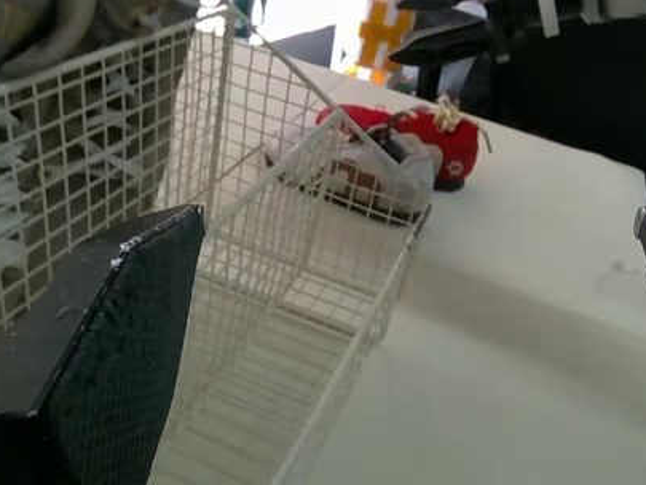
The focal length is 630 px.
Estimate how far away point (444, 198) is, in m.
0.605
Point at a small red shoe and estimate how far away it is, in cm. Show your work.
Position in the image: (449, 134)
Edges: (422, 106), (468, 173)
Apparent size = sqrt((468 - 422)**2 + (173 - 106)**2) = 81 px
Physical size ~ 7.9 cm
Distance from the camera = focal length * physical size / apparent size = 630 * 7.9 / 81 = 61.4 cm
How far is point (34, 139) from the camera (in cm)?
24.1
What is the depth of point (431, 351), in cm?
41.6
